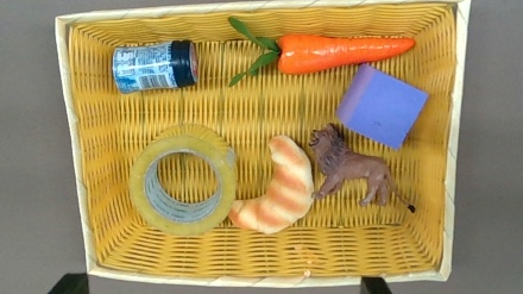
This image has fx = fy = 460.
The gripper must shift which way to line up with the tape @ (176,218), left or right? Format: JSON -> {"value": "left"}
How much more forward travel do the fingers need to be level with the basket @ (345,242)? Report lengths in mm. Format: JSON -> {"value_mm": 339}
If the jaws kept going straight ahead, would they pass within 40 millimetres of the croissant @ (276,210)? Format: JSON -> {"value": false}
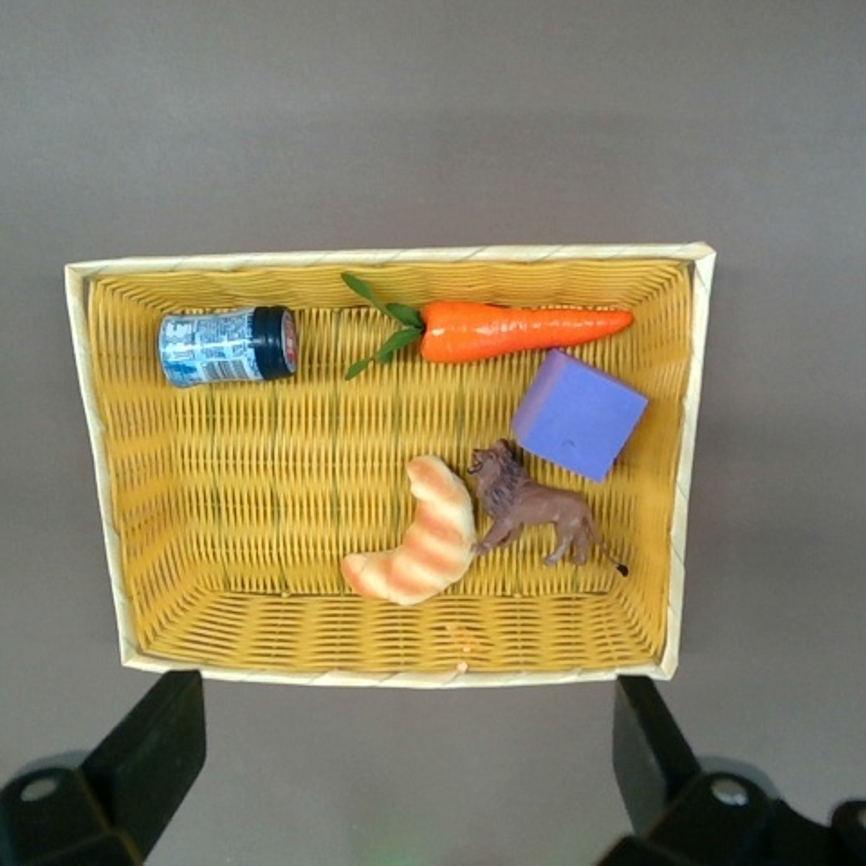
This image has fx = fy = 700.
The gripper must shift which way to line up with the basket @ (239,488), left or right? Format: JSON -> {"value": "left"}
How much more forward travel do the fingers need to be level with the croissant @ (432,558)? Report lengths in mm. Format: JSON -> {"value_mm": 321}
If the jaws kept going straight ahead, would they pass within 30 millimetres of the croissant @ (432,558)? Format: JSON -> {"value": false}
